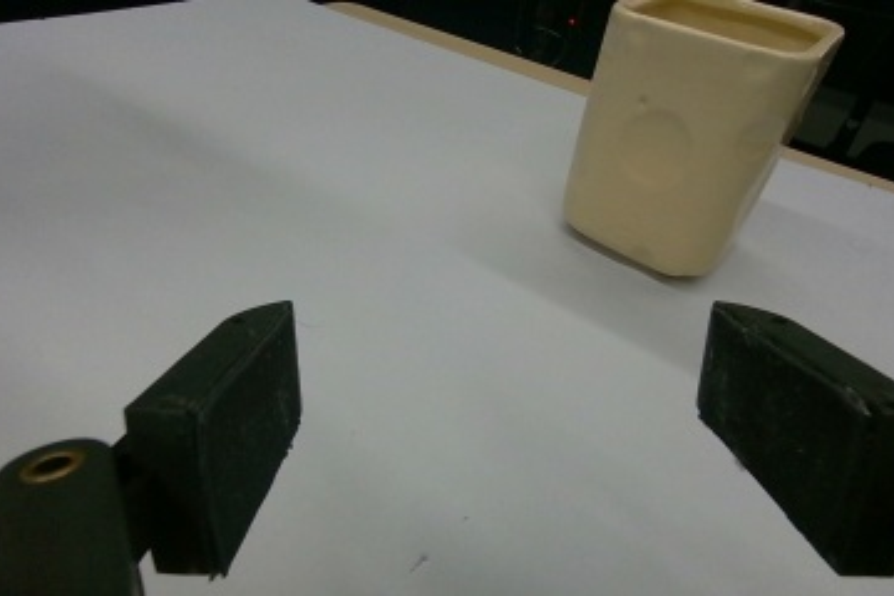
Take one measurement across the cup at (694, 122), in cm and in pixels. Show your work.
Physical span ≈ 8.5 cm
Edges: (594, 72), (776, 163)
Span in the image = √((776 − 594)² + (163 − 72)²) = 203 px
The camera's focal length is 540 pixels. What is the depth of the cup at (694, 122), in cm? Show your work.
Depth = focal length × physical span / span in the image = 540 × 8.5 / 203 = 22.6 cm
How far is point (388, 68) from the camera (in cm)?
45.0
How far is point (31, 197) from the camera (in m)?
0.265
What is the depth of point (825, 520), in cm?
7.1
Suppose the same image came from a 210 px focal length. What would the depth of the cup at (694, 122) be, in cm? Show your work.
Depth = focal length × physical span / span in the image = 210 × 8.5 / 203 = 8.8 cm
